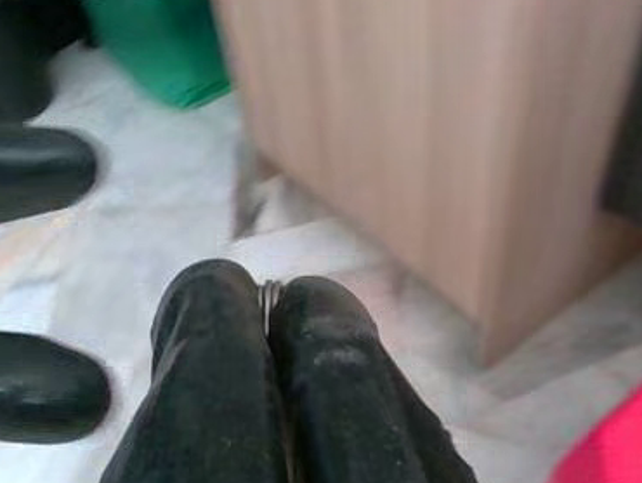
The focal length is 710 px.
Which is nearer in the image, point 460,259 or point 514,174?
point 514,174

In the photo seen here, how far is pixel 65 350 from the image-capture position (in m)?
0.137

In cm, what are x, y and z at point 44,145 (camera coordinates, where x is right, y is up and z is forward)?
(-6.9, 2.4, 17.2)

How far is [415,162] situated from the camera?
87.3 cm

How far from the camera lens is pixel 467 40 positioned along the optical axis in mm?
688

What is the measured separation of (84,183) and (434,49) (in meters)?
0.606

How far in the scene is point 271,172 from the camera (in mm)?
1331

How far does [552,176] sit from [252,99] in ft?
1.741

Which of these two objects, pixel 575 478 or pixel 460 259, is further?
pixel 460 259

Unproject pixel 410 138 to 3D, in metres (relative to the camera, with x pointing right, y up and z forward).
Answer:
(0.103, 0.120, 0.855)

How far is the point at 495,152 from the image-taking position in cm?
74.3

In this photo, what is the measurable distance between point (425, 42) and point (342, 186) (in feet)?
1.168

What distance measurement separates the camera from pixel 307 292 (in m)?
0.094

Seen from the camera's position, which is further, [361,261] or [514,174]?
[361,261]

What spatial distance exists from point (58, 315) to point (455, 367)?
2.180 feet

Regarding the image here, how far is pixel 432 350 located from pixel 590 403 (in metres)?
0.217

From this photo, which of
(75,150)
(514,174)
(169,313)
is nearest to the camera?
(169,313)

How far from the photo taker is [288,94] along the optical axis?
3.439ft

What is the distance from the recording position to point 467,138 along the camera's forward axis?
768mm

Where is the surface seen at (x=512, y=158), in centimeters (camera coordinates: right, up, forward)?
(19.2, 8.2, 74.7)

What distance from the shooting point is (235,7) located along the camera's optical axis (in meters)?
1.037

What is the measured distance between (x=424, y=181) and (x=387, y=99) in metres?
0.108

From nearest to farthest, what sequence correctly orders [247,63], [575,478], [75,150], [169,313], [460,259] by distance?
[169,313]
[75,150]
[575,478]
[460,259]
[247,63]
